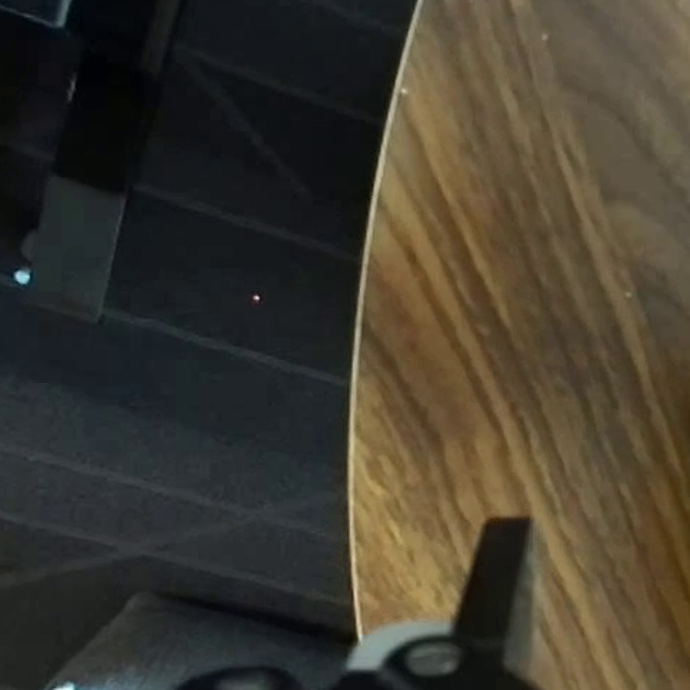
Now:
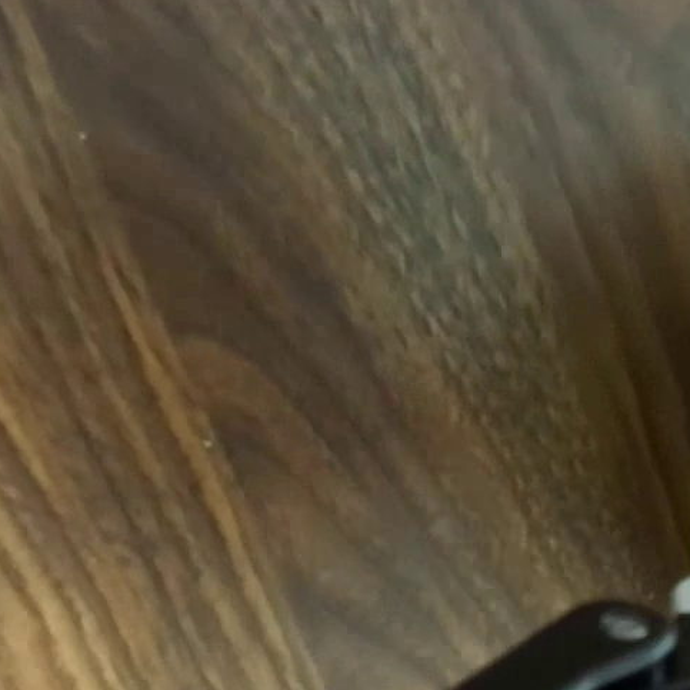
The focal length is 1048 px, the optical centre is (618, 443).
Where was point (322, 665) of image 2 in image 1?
out of view
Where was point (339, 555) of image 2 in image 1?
out of view
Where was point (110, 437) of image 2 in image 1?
[555, 287]
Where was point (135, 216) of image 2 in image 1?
[580, 103]
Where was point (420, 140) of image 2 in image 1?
out of view
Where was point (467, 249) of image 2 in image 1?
out of view
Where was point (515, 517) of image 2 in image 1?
out of view
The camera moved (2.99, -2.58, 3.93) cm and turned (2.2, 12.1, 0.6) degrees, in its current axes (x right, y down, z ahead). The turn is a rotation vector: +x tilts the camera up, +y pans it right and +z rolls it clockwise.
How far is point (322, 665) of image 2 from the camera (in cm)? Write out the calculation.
Match in image 1: out of view, so can't triangulate
Depth by eye ≈ 22.4 cm
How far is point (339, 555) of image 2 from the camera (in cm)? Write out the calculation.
Match in image 1: out of view, so can't triangulate
Depth by eye ≈ 22.0 cm
